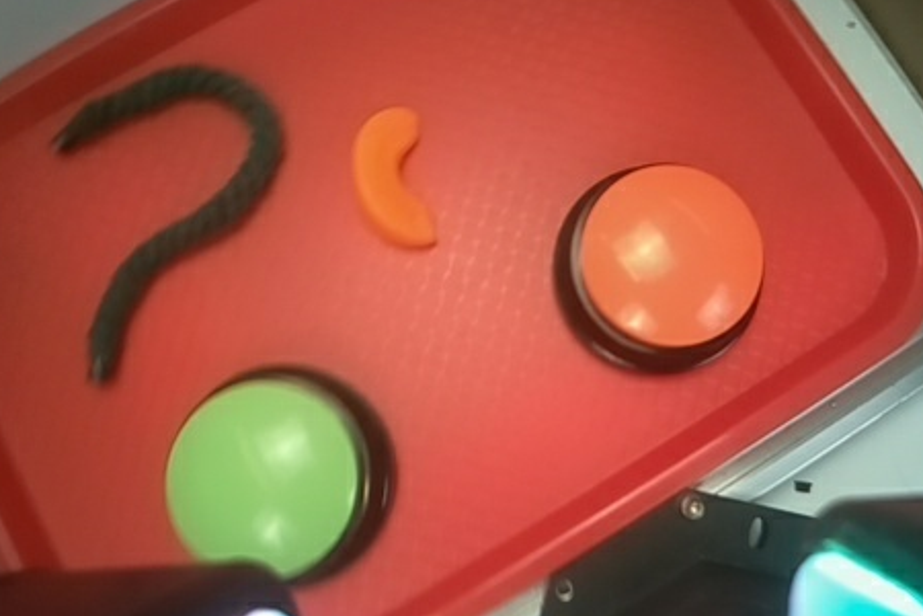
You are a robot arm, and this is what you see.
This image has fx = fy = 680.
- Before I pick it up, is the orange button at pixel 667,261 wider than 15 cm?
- No
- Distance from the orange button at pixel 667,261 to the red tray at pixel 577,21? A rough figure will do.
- About 13 cm
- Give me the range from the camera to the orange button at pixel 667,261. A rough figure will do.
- About 25 cm
